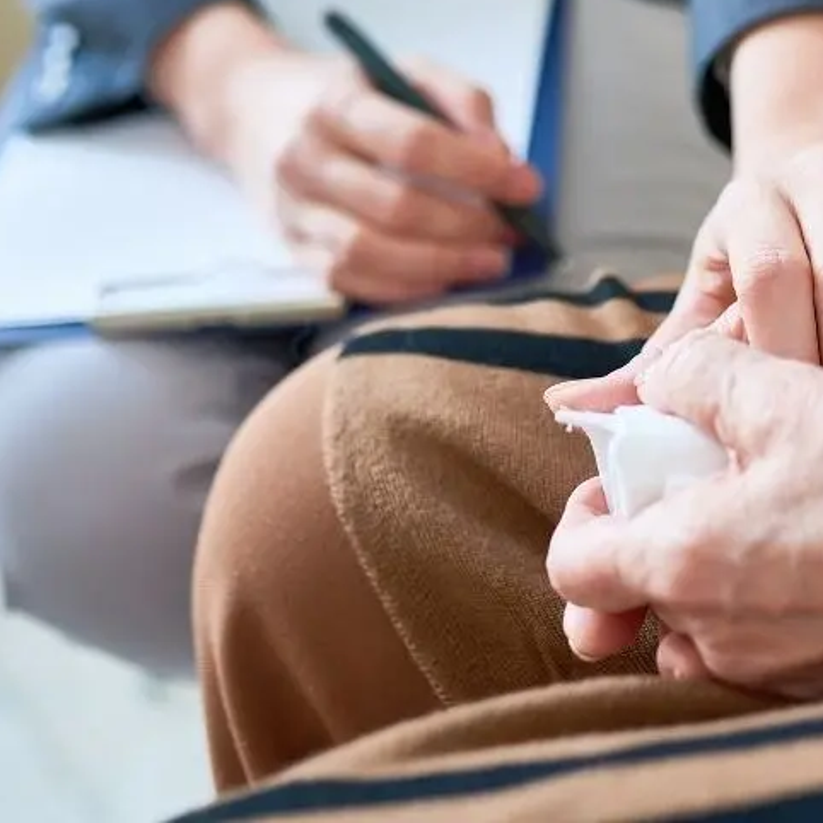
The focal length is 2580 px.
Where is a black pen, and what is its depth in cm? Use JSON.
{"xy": [420, 103], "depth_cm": 103.0}
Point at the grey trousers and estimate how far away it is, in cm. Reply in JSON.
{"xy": [175, 407], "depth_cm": 98.4}
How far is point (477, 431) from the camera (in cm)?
82.2
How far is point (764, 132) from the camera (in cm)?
94.5
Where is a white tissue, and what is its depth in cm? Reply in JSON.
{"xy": [646, 455], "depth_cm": 75.2}
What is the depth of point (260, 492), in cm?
84.4
